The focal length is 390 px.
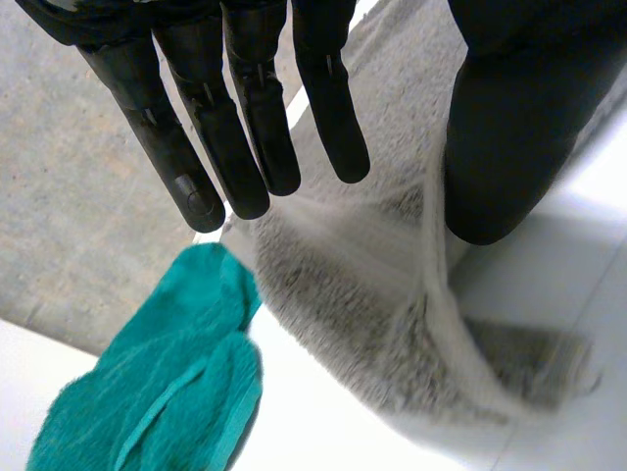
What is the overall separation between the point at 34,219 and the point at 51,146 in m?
0.10

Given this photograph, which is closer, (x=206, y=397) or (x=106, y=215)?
(x=206, y=397)

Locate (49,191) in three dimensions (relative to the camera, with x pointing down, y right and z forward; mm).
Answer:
(-63, -354, 509)

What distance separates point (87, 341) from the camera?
0.56 m

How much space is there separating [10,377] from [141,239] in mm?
234

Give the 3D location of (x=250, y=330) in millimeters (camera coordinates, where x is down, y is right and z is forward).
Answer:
(58, -41, 243)

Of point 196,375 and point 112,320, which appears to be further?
point 112,320

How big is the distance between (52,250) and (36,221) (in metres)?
0.04

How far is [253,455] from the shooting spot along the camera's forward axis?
0.583 feet

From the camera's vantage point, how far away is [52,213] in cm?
51.5

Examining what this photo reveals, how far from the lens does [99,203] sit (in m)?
0.53

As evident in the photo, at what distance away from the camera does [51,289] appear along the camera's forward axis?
20.87 inches

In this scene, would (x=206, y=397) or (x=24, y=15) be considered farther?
(x=24, y=15)

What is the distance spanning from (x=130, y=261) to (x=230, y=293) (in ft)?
1.20

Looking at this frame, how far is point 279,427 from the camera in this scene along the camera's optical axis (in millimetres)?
176

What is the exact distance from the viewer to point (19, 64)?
18.65 inches

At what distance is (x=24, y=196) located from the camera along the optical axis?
1.639 feet

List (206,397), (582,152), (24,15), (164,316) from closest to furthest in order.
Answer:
(582,152), (206,397), (164,316), (24,15)

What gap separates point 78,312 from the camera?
549 mm

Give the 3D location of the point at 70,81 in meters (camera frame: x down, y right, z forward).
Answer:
(-0.204, -0.319, 0.497)

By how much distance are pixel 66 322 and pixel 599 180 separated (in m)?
0.63

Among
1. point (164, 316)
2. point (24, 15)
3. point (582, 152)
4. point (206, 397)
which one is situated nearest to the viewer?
point (582, 152)
